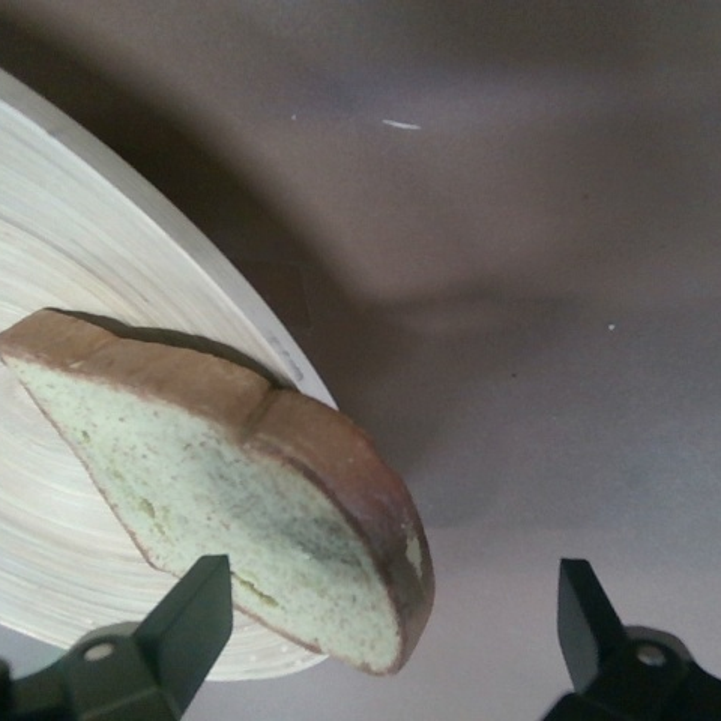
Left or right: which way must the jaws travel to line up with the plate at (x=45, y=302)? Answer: left
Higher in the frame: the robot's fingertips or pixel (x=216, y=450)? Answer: pixel (x=216, y=450)
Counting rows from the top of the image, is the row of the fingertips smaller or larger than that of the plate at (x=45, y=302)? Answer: larger
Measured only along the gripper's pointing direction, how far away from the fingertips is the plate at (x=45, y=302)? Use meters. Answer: 0.04
